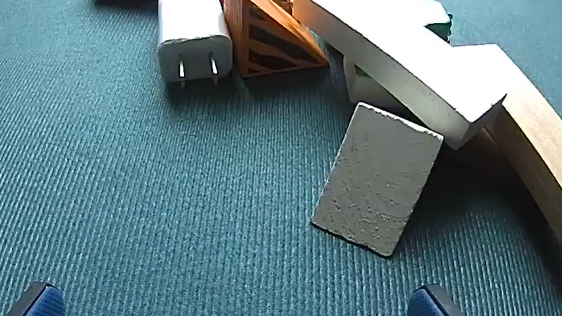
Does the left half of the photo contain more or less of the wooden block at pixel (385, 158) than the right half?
less
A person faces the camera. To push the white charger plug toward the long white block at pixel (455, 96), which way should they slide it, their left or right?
left
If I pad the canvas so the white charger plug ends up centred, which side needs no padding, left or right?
right
